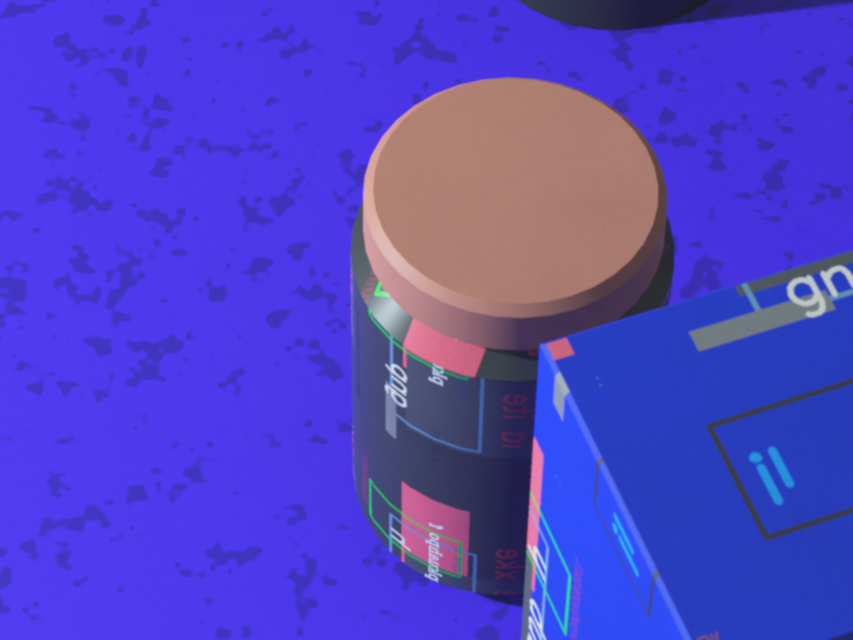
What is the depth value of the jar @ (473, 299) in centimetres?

approximately 68.9 centimetres

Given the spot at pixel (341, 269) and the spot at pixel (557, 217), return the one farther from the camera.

the spot at pixel (341, 269)

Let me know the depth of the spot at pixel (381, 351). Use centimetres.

approximately 71.7 centimetres

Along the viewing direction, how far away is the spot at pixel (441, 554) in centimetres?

approximately 76.1 centimetres

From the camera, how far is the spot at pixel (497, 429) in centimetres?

approximately 71.6 centimetres

